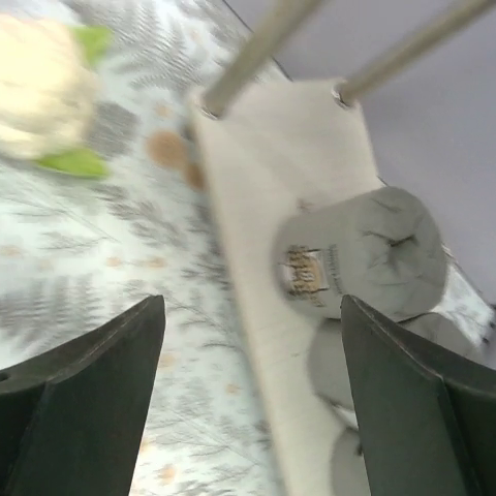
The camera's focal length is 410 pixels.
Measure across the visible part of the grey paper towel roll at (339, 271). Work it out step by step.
Physical size ~ 14.0 cm
Endpoints: (283, 290), (441, 237)
Size in the image = sqrt((441 - 283)**2 + (290 - 237)**2) = 167 px
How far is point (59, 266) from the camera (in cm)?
36.7
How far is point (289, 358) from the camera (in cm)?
38.5
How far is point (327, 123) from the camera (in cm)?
43.3
